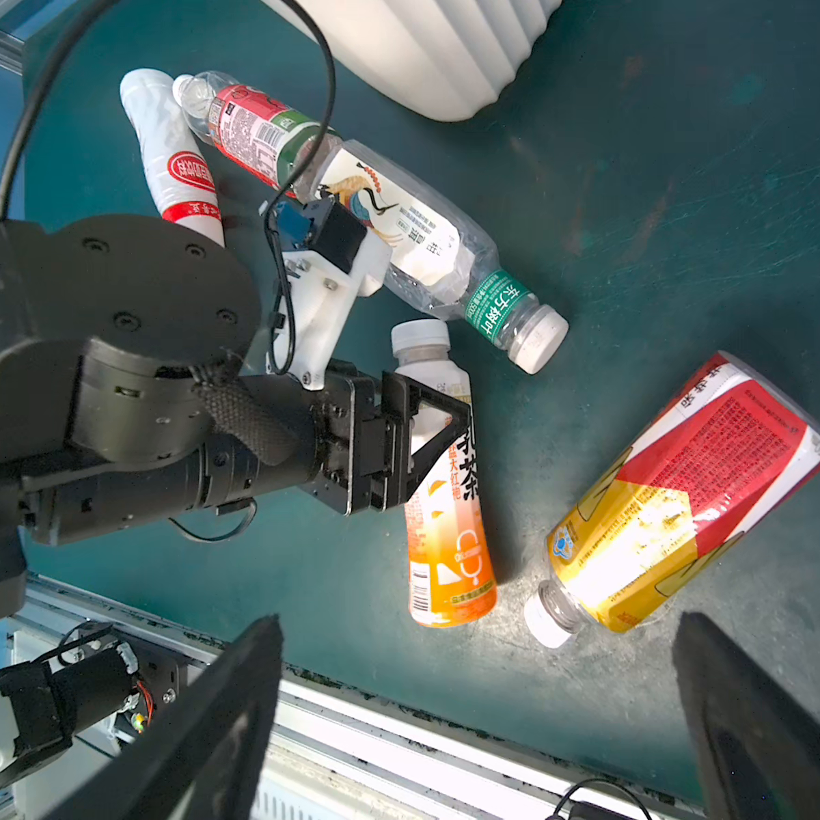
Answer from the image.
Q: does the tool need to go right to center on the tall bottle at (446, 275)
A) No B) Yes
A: A)
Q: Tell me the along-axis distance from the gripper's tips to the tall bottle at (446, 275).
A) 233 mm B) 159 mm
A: A)
